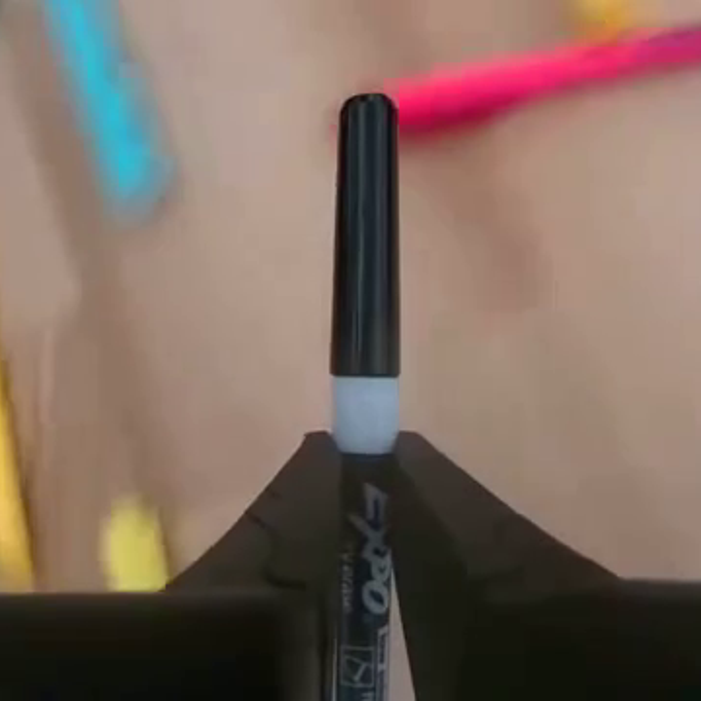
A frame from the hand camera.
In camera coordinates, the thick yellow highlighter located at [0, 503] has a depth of 0.205 m.
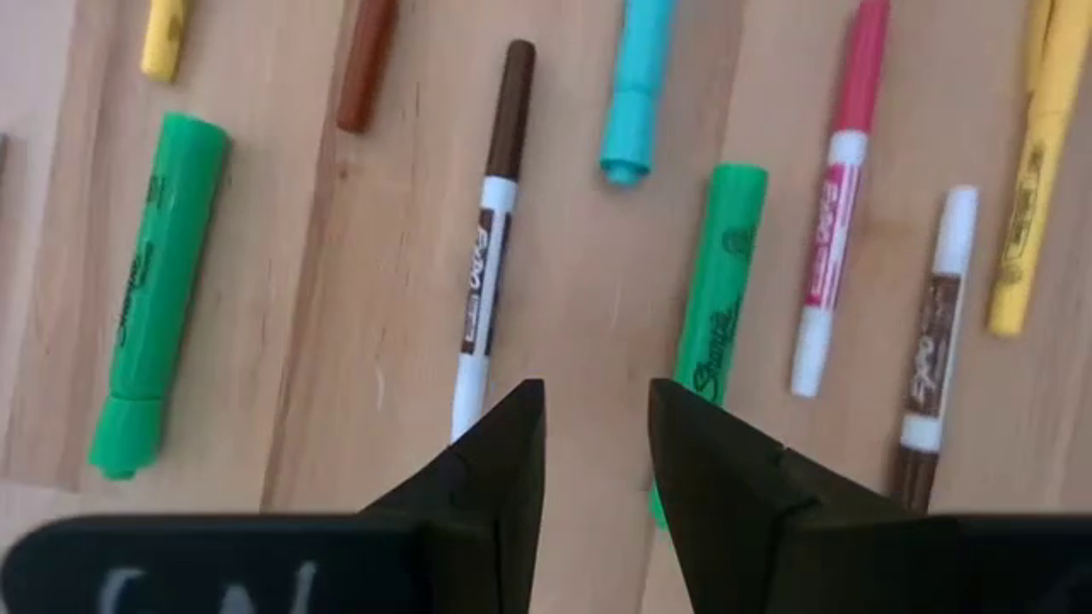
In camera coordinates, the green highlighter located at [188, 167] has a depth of 0.176 m.
